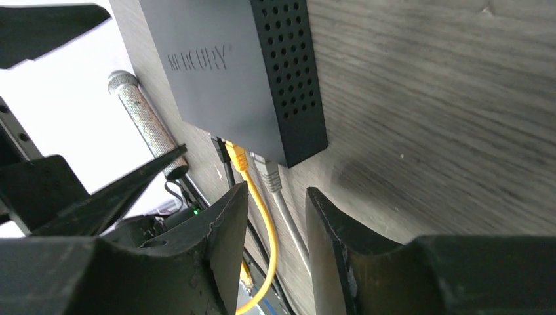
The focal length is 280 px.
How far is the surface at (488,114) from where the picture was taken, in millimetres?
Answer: 75 millimetres.
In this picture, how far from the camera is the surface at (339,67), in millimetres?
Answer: 111 millimetres.
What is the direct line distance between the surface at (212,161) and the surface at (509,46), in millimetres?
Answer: 287 millimetres.
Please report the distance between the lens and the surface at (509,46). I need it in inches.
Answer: 2.6 inches.
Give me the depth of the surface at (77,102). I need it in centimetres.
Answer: 53.8 centimetres.
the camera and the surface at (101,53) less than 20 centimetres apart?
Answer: No.
